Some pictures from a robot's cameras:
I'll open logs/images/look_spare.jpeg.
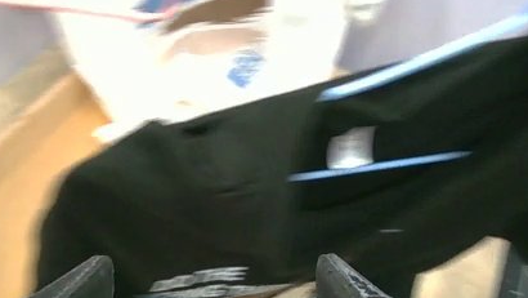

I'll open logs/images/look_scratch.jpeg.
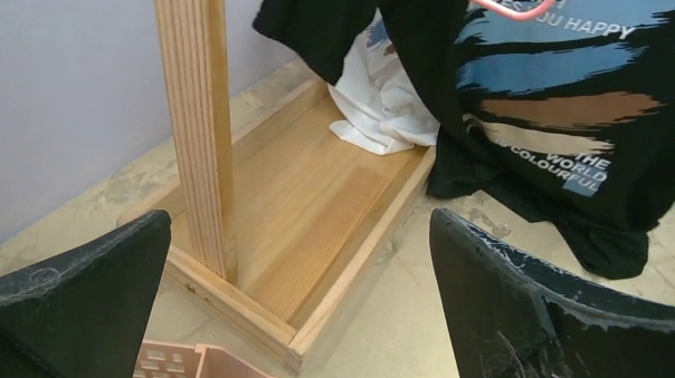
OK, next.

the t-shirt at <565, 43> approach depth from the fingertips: 29.5 cm.
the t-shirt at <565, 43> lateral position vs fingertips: Right by 26.0 cm.
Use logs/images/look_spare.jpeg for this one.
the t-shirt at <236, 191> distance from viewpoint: 20.8 cm.
